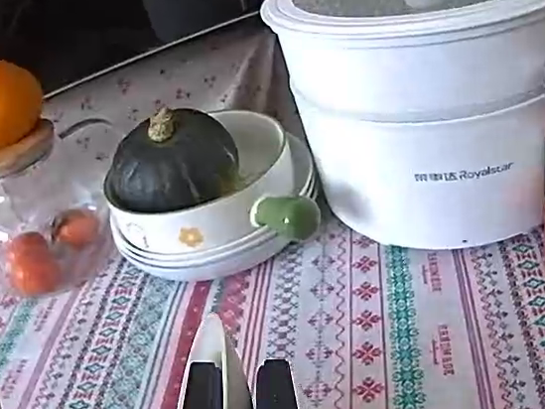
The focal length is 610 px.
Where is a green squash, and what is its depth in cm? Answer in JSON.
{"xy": [175, 159], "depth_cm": 43.7}
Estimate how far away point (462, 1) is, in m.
0.34
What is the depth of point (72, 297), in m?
0.49
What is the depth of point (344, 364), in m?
0.37
